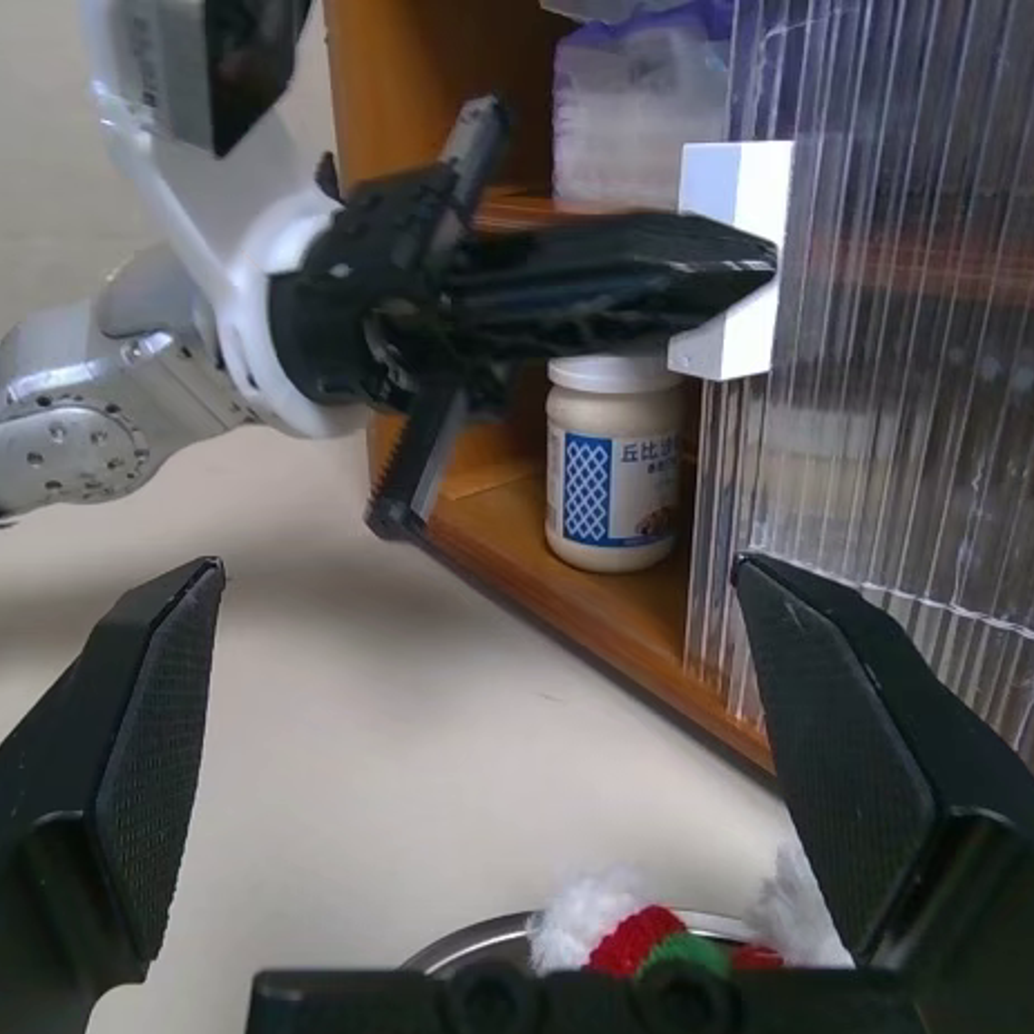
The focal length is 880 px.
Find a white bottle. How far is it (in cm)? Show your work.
Position in the image: (615, 407)
Edges: (547, 462), (678, 464)
Size in pixels = √((678 - 547)² + (464 - 462)²) = 131 px
Physical size ≈ 5.2 cm
Depth = focal length × physical size / size in pixels = 880 × 5.2 / 131 = 34.9 cm
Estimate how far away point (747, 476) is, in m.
0.255
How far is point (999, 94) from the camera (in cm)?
17.5
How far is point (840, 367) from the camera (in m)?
0.221
